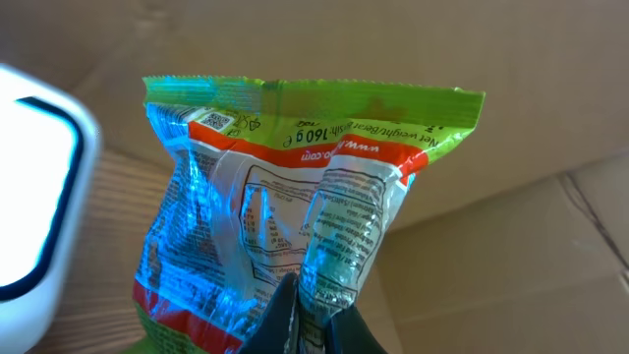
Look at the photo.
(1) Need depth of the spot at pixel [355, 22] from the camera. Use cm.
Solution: Around 23.1 centimeters
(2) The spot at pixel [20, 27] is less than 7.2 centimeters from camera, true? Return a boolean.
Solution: False
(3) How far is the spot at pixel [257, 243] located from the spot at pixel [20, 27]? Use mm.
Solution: Around 190 millimeters
